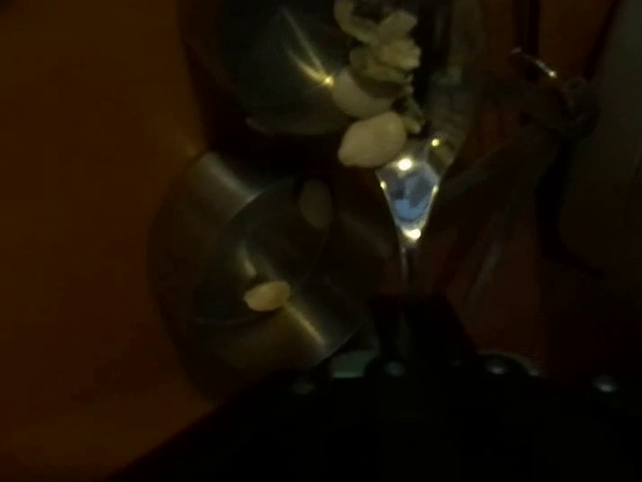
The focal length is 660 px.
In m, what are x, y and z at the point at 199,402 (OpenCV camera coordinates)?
(-0.045, 0.060, 0.241)

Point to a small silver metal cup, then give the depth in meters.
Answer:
(216,8), 0.152 meters

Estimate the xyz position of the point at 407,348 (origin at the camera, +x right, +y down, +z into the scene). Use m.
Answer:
(0.018, 0.022, 0.138)

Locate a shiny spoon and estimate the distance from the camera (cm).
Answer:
[413,191], 16.0 cm

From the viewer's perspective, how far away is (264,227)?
21.2cm

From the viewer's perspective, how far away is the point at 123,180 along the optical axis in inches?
7.30

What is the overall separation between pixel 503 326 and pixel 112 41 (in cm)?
23.5

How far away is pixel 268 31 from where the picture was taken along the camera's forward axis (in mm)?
167

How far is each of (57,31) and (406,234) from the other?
0.319 ft

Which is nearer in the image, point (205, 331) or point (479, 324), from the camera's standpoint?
point (205, 331)

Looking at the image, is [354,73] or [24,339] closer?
[354,73]

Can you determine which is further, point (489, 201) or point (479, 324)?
point (479, 324)

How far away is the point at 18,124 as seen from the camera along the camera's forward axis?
0.162 metres

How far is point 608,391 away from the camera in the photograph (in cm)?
11.9

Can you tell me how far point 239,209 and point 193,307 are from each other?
34mm

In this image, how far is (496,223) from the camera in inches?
9.50

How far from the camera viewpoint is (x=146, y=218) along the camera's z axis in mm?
195

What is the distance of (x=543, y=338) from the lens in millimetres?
355

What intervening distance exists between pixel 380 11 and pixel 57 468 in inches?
6.98
